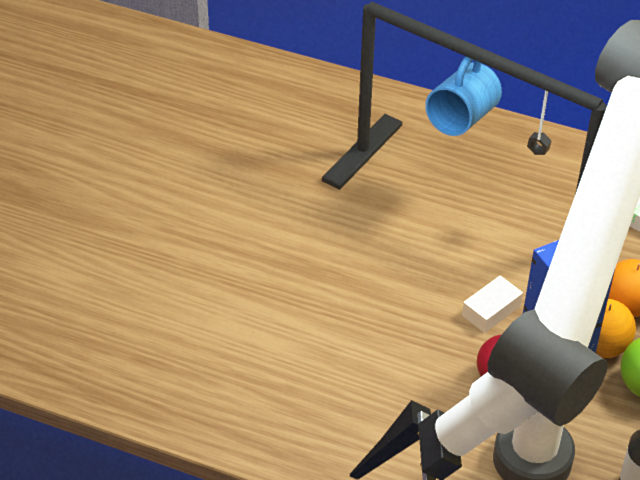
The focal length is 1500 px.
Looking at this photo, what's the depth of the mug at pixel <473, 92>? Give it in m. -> 1.88
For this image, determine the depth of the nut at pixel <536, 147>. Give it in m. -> 1.90
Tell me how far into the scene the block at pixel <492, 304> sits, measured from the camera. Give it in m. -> 1.88
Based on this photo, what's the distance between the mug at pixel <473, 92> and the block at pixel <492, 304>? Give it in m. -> 0.27
